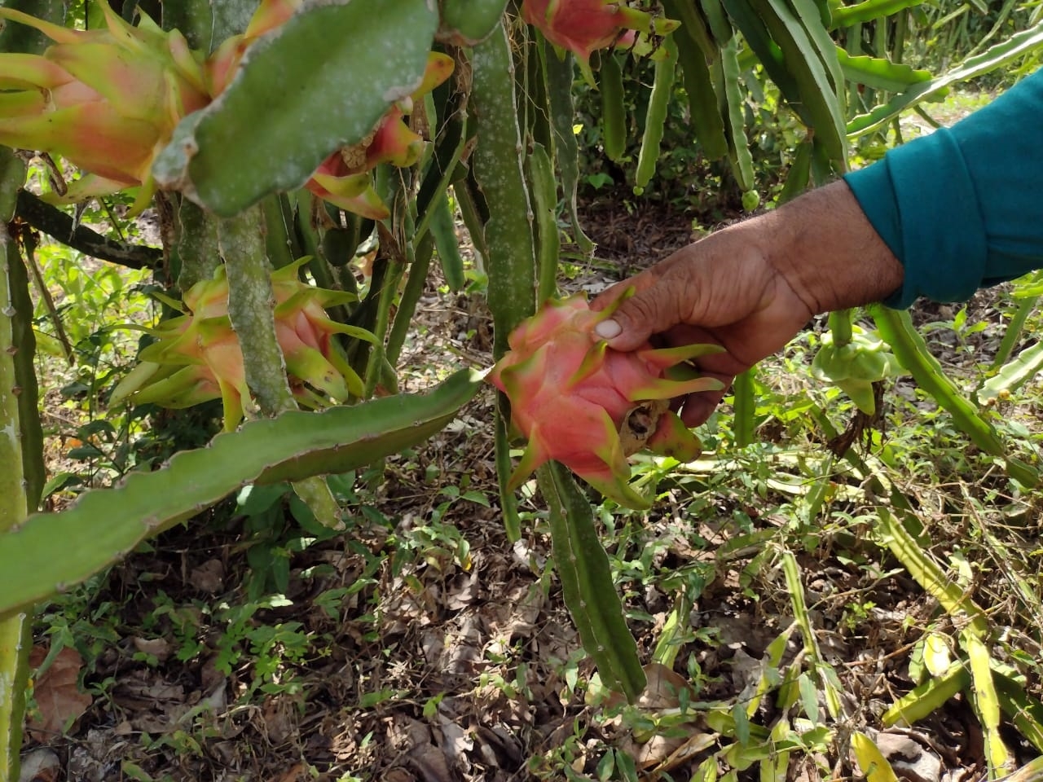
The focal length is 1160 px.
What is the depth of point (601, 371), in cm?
64.4
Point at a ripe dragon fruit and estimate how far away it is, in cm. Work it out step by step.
Pixel: (218, 352)
Opposite edges: (114, 391), (372, 335)
Size in the image = sqrt((372 - 114)^2 + (391 - 335)^2) = 264 px
Real size: about 14.5 cm
Distance from the camera = focal length * real size / size in the image = 1160 * 14.5 / 264 = 63.7 cm
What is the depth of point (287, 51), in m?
0.506
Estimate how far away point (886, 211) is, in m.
0.784
